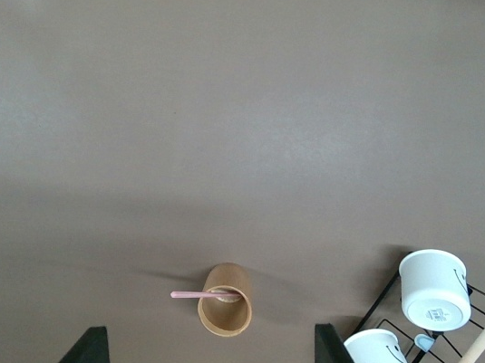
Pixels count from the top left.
find the forward offset of the chopstick at [202, 294] from the fingertips along the gripper's pointing direction
Use inches.
13.0 in more.
Relative to the gripper, how far over to the left or right is the chopstick at [202, 294], in inches?
About 1.3 in left.
